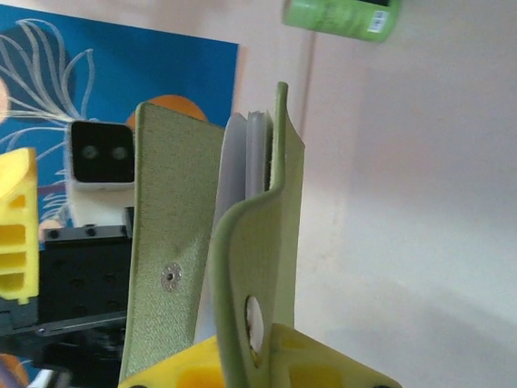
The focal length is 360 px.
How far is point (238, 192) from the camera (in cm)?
10.6
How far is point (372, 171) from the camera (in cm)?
37.0
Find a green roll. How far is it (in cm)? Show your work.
Location: (368, 20)
Edge pixels: (283, 20), (396, 20)
Size in the image = 396 - 283 = 113 px
Real size ~ 11.1 cm
Depth = focal length * real size / size in the image = 360 * 11.1 / 113 = 35.4 cm
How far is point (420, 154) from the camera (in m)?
0.291
